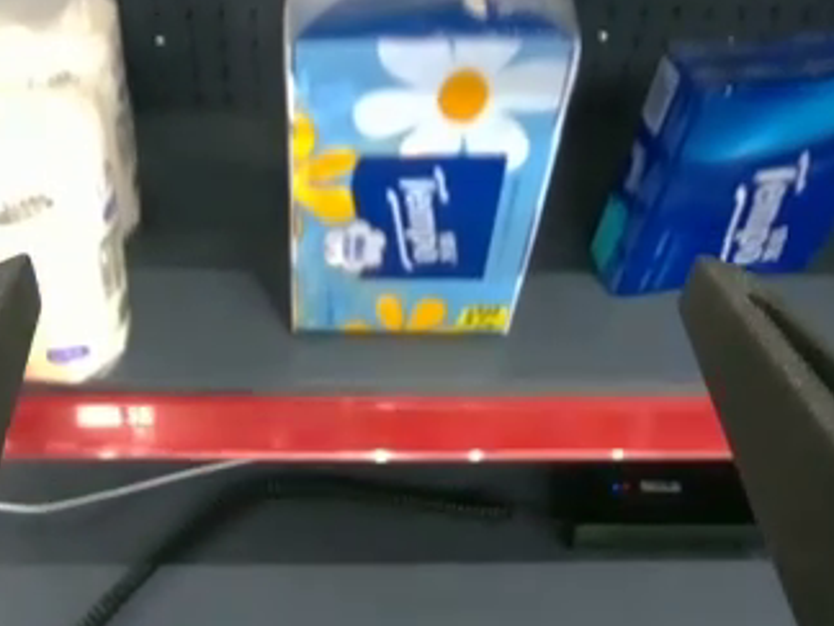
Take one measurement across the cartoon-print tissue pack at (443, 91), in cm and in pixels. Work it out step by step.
Real size ≈ 13.1 cm
Endpoints: (289, 91), (567, 91)
Apparent size = 567 − 289 = 278 px
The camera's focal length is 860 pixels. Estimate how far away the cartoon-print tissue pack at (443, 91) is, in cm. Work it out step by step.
Distance = focal length × real size / apparent size = 860 × 13.1 / 278 = 40.5 cm
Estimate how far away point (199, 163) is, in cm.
63.1
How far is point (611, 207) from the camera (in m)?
0.539
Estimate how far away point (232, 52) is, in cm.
64.2
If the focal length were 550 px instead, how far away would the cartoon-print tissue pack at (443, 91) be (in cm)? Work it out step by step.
Distance = focal length × real size / apparent size = 550 × 13.1 / 278 = 25.9 cm
